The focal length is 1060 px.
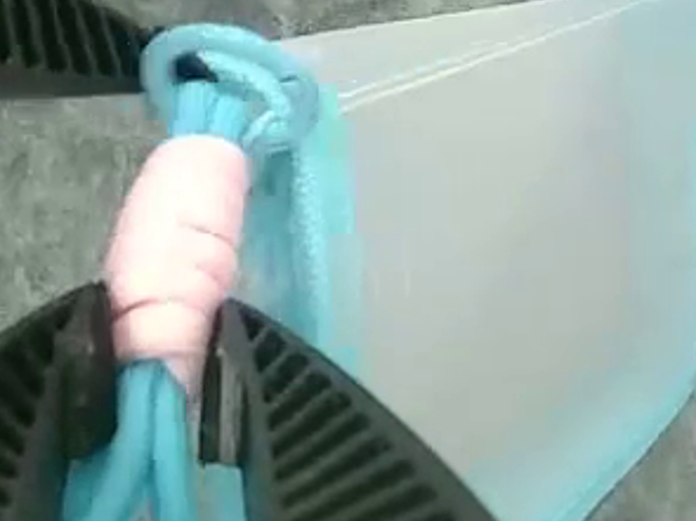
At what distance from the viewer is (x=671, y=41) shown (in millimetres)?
337

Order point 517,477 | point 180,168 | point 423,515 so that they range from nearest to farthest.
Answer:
1. point 423,515
2. point 180,168
3. point 517,477

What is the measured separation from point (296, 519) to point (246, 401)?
21 millimetres

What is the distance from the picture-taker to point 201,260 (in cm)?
13.9

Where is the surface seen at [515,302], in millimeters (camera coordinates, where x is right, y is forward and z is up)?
(44, 294, -11)

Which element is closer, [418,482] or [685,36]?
[418,482]

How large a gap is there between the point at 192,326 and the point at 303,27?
18.4 cm

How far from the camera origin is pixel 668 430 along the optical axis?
345 millimetres

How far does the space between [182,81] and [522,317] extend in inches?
6.58

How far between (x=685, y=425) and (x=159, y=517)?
254mm

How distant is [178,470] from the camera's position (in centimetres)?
12.8

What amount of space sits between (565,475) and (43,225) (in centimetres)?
16.4

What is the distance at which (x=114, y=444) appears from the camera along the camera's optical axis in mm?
127

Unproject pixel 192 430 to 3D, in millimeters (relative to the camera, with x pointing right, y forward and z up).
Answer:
(-19, 132, -21)

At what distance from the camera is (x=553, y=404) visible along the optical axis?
311 millimetres

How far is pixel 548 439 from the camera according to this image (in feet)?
1.022

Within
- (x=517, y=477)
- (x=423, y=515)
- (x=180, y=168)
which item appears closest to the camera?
(x=423, y=515)

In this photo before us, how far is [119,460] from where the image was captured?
126 millimetres

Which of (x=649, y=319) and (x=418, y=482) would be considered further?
(x=649, y=319)

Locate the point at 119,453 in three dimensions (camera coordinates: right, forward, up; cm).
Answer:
(-2.7, 12.6, -2.3)

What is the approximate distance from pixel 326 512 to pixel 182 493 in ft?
0.108

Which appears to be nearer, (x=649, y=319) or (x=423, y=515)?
(x=423, y=515)

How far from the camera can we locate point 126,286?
13.6 cm
